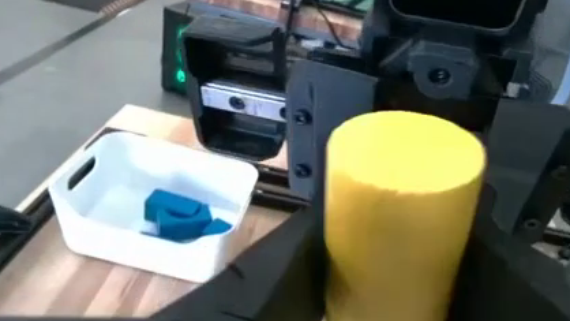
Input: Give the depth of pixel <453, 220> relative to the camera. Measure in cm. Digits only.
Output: 7.4
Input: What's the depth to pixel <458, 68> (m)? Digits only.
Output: 0.139
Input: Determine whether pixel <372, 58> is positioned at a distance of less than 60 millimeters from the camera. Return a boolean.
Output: false
